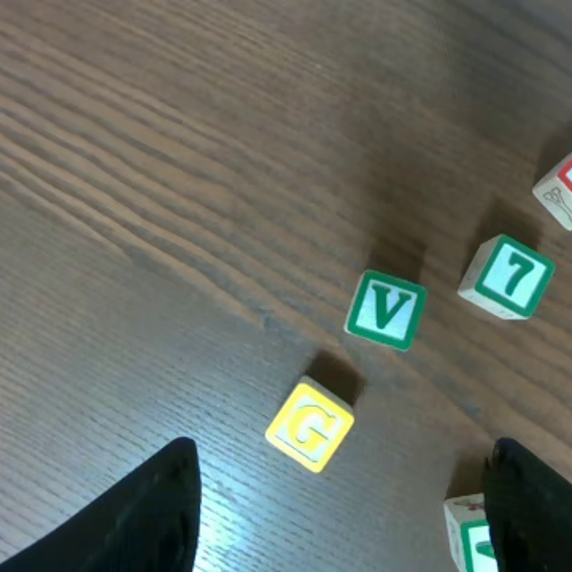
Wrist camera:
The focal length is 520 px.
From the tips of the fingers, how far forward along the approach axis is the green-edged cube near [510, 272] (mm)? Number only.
144
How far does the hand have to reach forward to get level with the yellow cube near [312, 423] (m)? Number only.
0.108
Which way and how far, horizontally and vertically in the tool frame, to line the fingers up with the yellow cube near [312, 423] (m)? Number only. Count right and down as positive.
-0.011, +0.082
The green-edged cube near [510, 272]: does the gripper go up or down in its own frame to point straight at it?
down
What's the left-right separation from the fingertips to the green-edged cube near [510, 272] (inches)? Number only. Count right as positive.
+3.1
